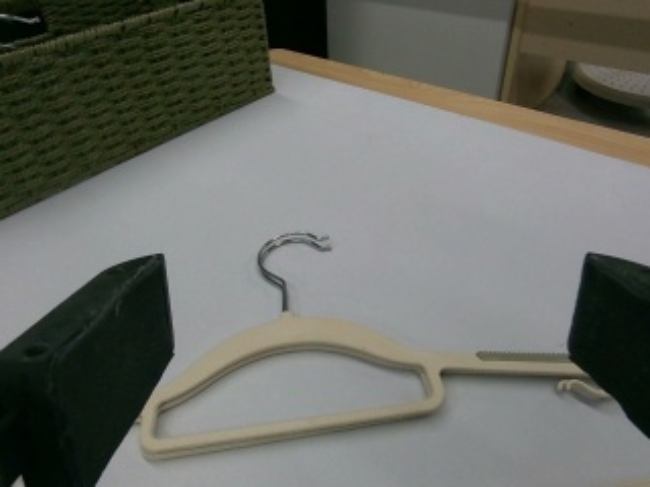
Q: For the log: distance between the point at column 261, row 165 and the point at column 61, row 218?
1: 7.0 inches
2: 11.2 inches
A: 1
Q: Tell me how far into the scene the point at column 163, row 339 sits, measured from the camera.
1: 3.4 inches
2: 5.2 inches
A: 1
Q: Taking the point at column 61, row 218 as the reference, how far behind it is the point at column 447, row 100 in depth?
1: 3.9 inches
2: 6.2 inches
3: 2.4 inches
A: 2
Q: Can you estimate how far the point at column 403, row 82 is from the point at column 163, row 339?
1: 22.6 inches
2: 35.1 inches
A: 1
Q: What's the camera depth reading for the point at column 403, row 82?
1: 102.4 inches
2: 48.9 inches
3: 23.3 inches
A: 3
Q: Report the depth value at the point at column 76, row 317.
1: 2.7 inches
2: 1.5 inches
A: 1
